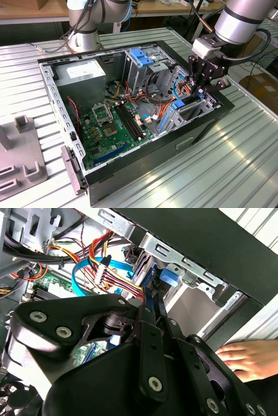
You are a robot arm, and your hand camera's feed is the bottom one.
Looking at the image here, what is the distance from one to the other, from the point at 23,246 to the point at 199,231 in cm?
19.7

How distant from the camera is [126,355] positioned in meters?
0.08

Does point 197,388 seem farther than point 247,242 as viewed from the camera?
No

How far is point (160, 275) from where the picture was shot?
15.8cm

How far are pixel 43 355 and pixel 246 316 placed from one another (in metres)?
0.17

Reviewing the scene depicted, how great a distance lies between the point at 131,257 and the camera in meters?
0.27

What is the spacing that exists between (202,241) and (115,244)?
0.13 metres

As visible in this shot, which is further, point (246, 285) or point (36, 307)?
point (246, 285)

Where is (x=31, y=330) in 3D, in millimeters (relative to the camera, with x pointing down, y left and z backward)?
(7, 41, -65)

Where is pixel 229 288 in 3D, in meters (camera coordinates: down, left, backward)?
(-0.020, -0.079, -0.149)

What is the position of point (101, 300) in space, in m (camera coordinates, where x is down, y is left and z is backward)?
(-0.007, 0.023, -0.104)

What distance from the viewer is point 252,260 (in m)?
0.13

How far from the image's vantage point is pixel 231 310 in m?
0.16

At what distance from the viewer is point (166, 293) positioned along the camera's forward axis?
0.561 ft

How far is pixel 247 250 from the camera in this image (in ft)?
0.42

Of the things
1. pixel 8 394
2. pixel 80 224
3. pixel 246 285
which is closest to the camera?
pixel 246 285

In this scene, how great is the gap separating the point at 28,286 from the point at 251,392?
1.119 feet

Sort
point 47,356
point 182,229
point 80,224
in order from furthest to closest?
point 80,224
point 182,229
point 47,356

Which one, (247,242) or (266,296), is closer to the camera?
(247,242)

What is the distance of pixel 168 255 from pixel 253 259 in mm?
66

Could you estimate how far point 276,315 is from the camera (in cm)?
36.1

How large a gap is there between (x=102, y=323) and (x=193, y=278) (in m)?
0.10

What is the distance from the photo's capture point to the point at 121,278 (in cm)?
15.6
